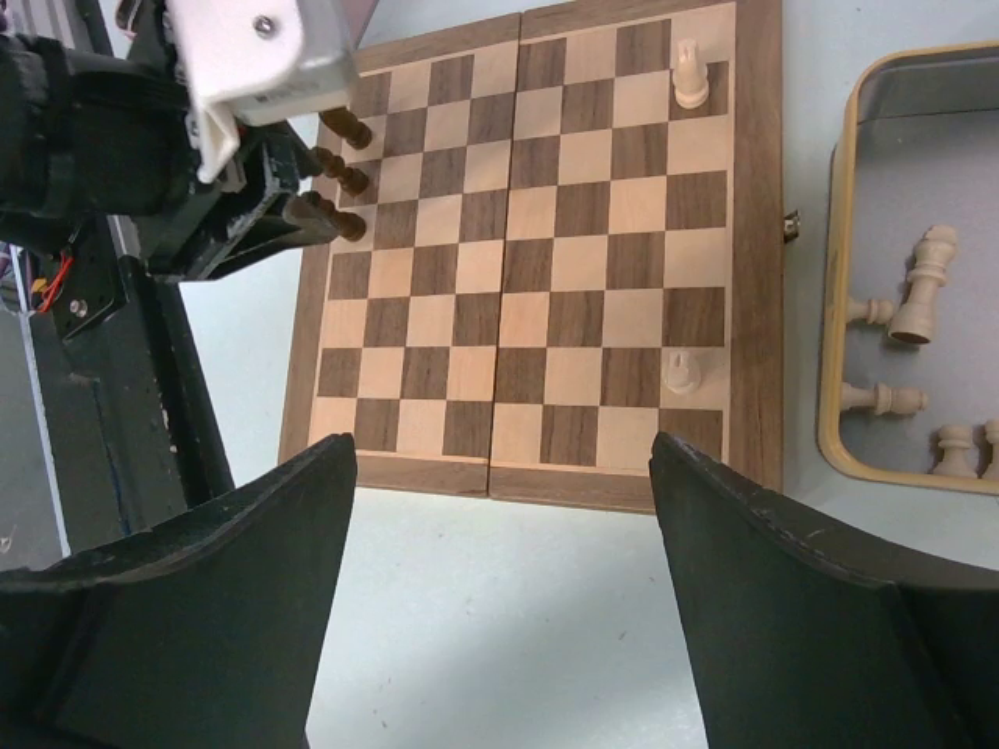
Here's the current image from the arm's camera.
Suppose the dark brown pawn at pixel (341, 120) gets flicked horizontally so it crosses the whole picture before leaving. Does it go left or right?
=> right
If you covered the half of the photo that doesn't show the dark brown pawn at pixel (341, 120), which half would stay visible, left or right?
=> left
